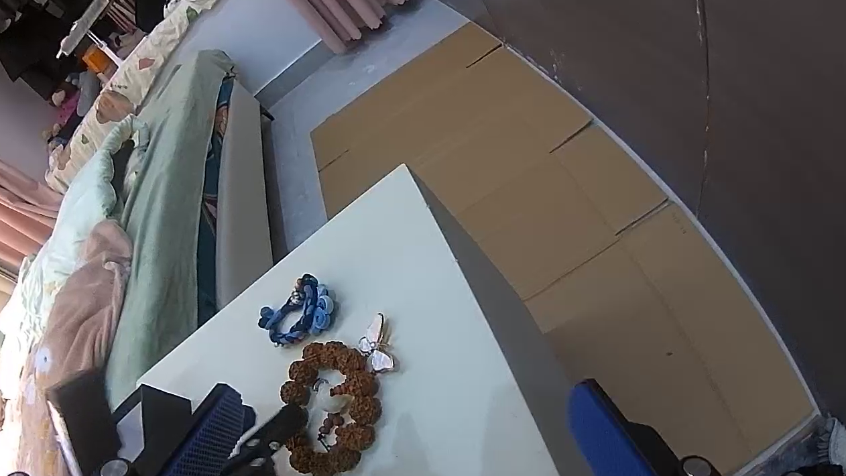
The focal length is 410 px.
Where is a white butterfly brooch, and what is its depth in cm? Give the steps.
Pixel: (372, 343)
Opposite edges: (369, 325), (381, 372)
Apparent size = sqrt((381 - 369)^2 + (372 - 325)^2) = 49 px
Physical size: about 3.3 cm
Distance from the camera = focal length * physical size / apparent size = 410 * 3.3 / 49 = 27.6 cm
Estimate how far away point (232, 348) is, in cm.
36.3
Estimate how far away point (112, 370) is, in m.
0.52
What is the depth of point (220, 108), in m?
1.18
